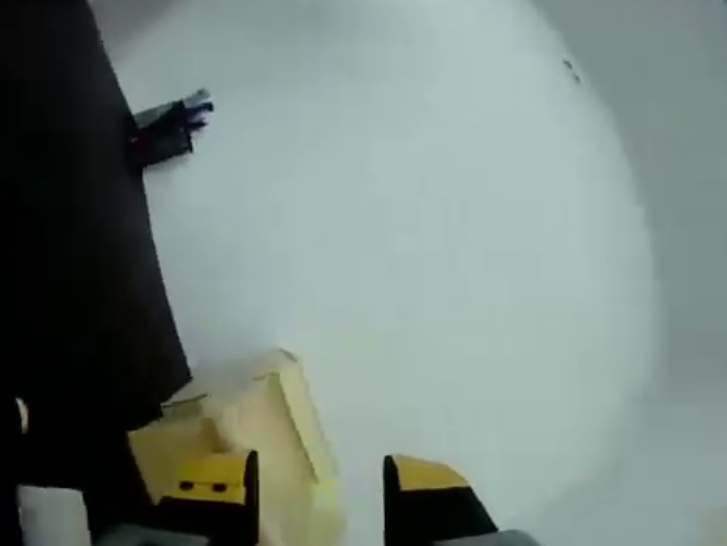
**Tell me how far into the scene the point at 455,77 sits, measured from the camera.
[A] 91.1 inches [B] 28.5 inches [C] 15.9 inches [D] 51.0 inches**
[B]

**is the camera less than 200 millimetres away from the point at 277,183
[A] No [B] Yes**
[A]

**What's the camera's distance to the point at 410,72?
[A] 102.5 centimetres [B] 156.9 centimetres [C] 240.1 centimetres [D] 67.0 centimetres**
[D]

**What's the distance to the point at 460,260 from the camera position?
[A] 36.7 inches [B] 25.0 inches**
[B]

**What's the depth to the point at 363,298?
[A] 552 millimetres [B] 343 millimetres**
[A]

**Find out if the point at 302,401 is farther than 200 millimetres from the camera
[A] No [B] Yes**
[B]

